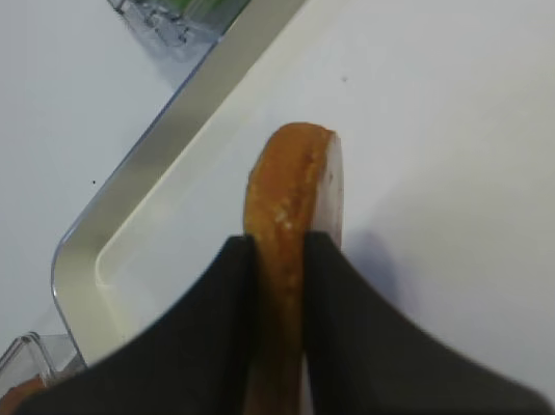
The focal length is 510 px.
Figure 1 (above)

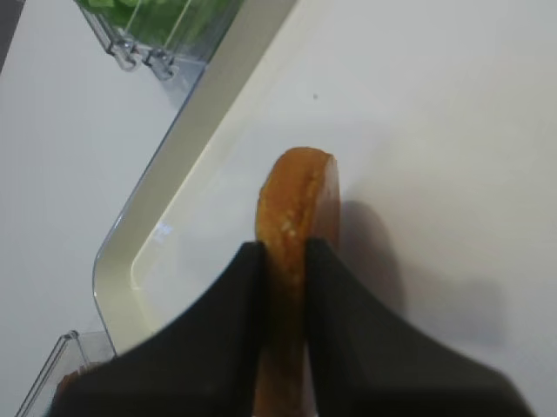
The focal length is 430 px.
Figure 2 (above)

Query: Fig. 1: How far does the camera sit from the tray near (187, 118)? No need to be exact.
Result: 11 inches
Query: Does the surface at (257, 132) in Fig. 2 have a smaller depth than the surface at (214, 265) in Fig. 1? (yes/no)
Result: No
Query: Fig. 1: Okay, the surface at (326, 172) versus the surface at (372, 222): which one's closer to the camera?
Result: The surface at (326, 172)
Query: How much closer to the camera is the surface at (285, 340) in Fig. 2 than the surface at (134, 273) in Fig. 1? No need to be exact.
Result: 8 inches
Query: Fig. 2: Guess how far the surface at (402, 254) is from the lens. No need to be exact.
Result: 7 inches
